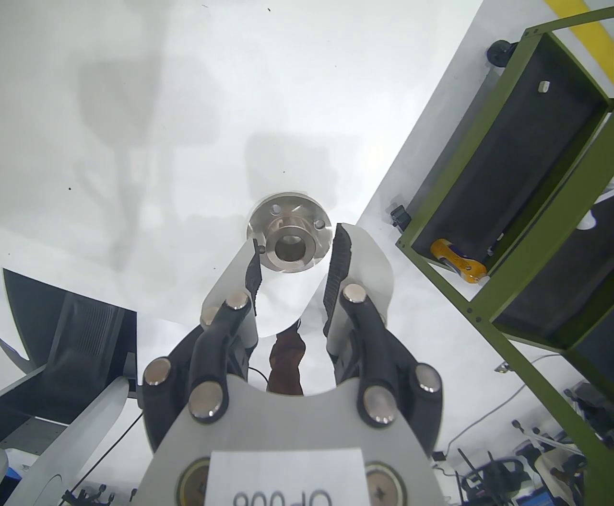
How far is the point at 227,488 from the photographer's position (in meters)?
0.043

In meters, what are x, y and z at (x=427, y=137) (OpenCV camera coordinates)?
(0.423, -0.358, 0.722)

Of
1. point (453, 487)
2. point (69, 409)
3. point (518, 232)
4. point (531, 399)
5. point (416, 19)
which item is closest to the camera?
point (416, 19)

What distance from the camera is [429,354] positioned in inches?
48.01

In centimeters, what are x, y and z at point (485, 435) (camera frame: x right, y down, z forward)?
(160.3, 160.1, 176.7)

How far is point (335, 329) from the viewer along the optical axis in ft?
0.286

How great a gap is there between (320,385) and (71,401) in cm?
102.0

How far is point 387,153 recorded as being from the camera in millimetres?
138

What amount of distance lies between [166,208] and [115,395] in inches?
28.53

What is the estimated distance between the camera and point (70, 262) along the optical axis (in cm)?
16.3

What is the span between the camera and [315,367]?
3.738ft

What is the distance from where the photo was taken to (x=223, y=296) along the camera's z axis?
0.092m

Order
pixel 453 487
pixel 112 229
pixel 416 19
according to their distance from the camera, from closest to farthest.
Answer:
pixel 416 19 → pixel 112 229 → pixel 453 487

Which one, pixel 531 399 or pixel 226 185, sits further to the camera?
pixel 531 399

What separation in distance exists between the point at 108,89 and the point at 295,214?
4.83 inches

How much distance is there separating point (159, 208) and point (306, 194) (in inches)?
3.78

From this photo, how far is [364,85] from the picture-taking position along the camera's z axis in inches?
4.77

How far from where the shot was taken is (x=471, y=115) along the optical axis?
68.3 cm

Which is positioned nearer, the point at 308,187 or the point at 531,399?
the point at 308,187

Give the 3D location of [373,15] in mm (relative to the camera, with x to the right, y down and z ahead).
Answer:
(39, -117, 106)

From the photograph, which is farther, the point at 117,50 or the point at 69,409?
the point at 69,409

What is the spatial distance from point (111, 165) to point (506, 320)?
2.368ft

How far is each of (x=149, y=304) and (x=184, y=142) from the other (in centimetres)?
13.0
